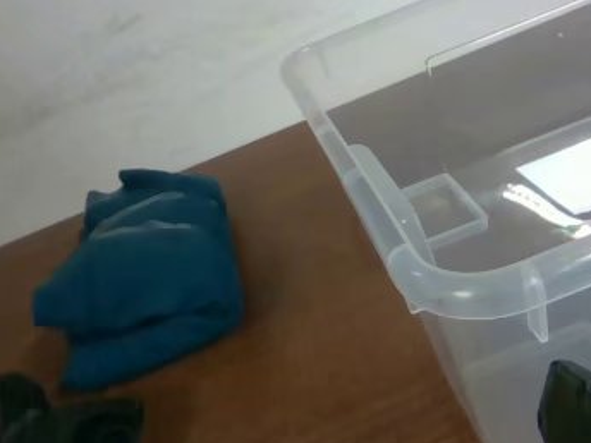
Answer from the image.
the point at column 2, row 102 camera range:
56.9 cm
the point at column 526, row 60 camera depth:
40.3 cm
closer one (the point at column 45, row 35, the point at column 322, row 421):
The point at column 322, row 421
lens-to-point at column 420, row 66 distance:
38.8 cm
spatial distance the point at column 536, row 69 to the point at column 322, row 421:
29.1 cm
